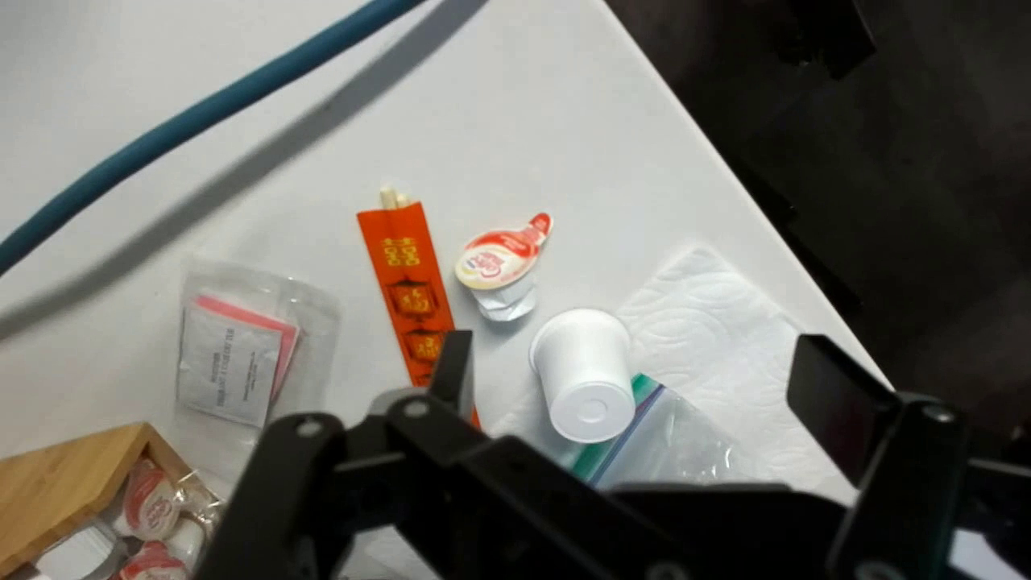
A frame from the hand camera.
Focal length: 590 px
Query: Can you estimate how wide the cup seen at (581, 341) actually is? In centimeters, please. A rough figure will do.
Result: 4 centimeters
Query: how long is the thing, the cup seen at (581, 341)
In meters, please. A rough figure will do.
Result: 0.06 meters
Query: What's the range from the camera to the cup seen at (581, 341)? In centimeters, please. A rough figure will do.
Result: 27 centimeters
